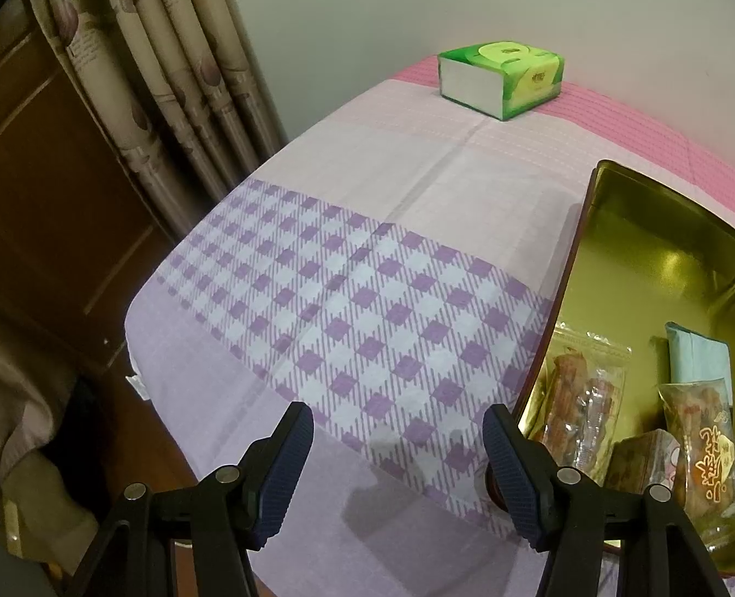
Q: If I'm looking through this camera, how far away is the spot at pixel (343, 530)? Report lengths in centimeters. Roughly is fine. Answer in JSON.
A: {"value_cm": 14}
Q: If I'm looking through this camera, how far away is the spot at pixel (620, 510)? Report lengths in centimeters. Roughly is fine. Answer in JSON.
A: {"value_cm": 5}
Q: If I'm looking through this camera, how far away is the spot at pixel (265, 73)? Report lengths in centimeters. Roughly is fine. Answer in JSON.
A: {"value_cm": 73}
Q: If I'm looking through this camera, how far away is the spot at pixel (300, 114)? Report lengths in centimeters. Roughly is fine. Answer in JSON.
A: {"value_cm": 79}
